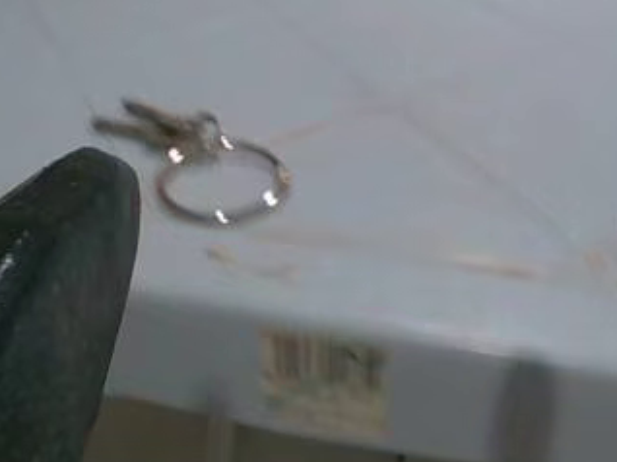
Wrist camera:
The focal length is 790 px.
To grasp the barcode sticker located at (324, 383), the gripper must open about 0.029 m.
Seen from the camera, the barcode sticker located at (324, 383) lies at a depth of 0.186 m.
